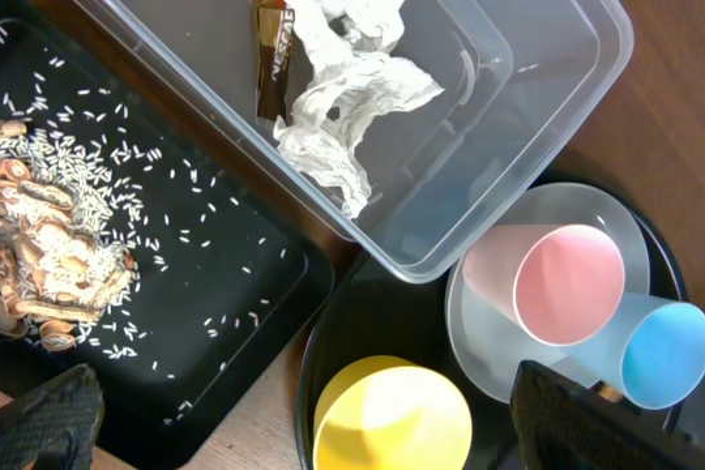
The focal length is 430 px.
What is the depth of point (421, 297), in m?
0.34
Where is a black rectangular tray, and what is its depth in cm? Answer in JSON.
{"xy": [272, 294], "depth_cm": 31.5}
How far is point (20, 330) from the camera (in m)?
0.28
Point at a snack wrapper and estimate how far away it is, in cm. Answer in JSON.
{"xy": [272, 59], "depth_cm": 25.1}
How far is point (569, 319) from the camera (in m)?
0.28
